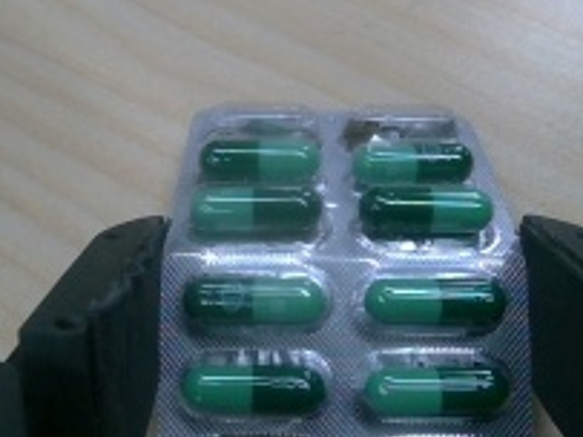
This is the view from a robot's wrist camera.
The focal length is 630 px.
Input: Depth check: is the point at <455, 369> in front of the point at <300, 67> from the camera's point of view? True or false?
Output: true
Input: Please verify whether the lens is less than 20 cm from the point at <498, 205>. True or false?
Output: true
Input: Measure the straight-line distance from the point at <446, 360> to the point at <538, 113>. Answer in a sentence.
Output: The actual distance between the point at <446, 360> and the point at <538, 113> is close to 7.3 cm.
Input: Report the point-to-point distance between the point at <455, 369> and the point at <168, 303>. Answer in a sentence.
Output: The distance separating the point at <455, 369> and the point at <168, 303> is roughly 4.2 cm.
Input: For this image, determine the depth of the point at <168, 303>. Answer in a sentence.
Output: The point at <168, 303> is at a depth of 9.2 cm.
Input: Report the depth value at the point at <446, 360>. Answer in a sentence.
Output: Measured from the camera, the point at <446, 360> is 8.9 cm away.
